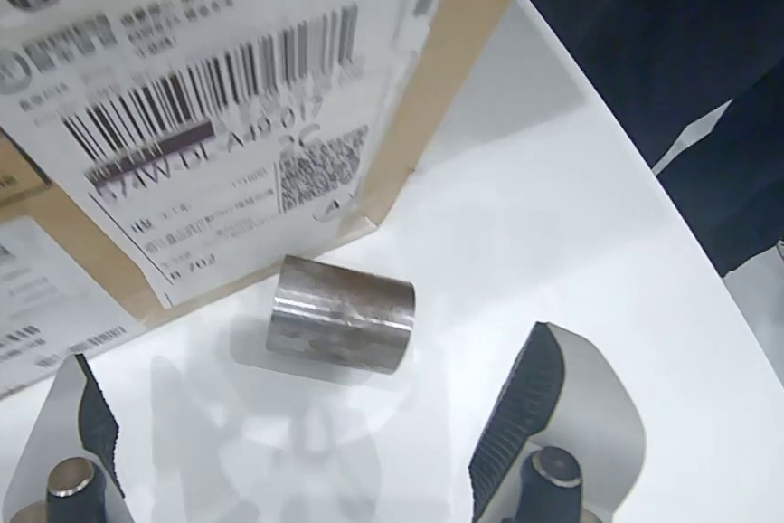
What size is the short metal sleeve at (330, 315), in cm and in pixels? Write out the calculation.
Actual size ≈ 4.9 cm
Endpoints: (273, 302), (411, 334)
Apparent size = sqrt((411 - 273)^2 + (334 - 302)^2) = 142 px
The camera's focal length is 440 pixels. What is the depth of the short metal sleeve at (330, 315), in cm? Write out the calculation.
Depth = focal length * actual size / apparent size = 440 * 4.9 / 142 = 15.2 cm
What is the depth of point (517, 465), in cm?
8.0
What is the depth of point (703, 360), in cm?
19.2
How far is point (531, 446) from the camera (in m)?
0.08
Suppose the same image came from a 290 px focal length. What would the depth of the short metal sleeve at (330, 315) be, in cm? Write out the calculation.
Depth = focal length * actual size / apparent size = 290 * 4.9 / 142 = 10.0 cm
